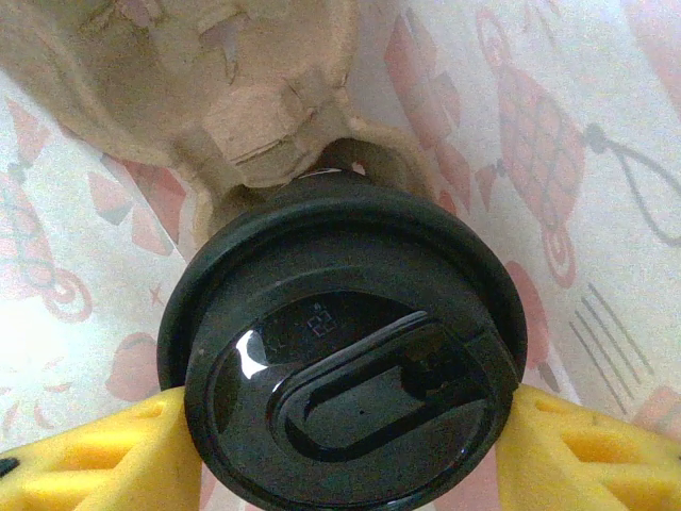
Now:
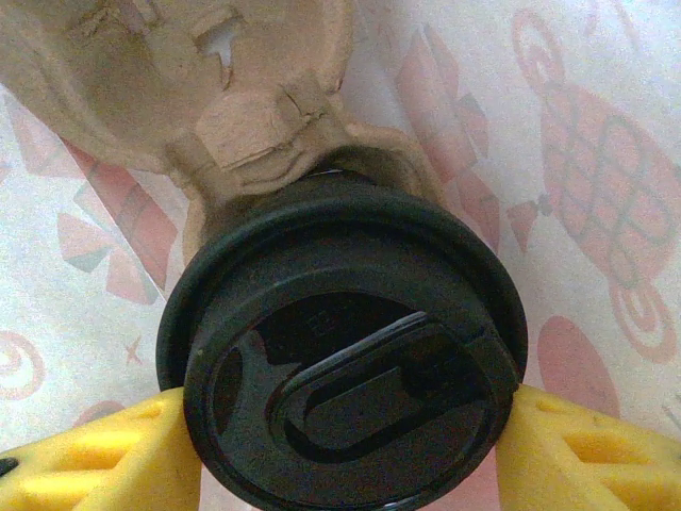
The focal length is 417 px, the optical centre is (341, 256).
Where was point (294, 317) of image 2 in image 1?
moved
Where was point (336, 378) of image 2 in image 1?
moved
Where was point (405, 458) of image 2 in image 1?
moved
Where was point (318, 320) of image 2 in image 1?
moved
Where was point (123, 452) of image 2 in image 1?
on the gripper
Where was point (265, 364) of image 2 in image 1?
moved
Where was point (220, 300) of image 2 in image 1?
on the gripper
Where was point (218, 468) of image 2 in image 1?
on the gripper
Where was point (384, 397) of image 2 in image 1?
moved
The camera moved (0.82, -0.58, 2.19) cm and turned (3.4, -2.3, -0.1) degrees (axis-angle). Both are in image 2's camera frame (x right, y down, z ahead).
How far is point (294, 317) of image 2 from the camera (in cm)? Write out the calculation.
In image 1: it moved, so can't triangulate
Depth by eye ≈ 7.7 cm
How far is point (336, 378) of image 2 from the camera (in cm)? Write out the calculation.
In image 1: it moved, so can't triangulate
Depth by eye ≈ 8.1 cm
